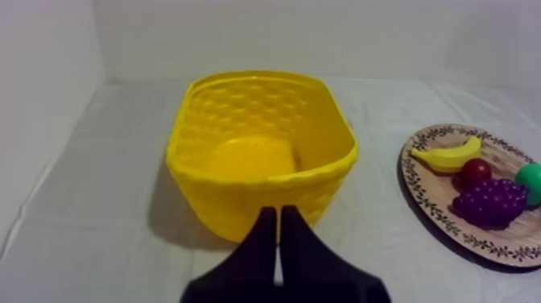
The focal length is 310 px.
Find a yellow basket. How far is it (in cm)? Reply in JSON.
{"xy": [241, 201], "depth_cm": 27.5}
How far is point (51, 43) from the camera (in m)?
0.434
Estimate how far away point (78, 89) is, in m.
0.552
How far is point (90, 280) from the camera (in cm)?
28.9
